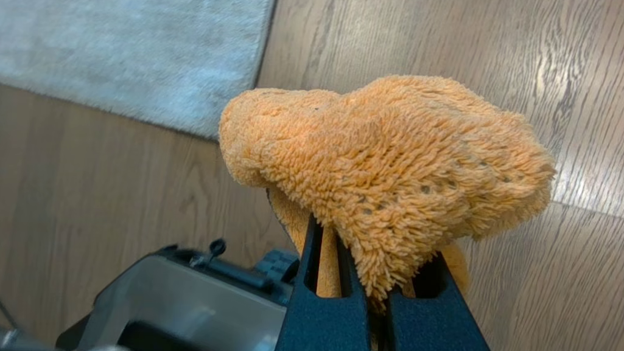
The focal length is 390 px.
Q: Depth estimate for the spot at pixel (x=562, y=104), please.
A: Approximately 21.8 in.
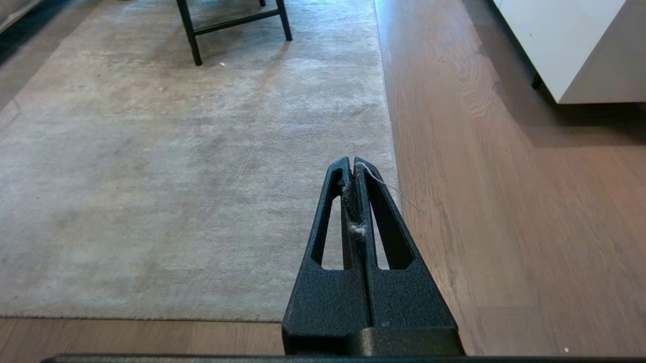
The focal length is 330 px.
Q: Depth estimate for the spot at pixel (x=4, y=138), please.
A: Approximately 43.8 in.
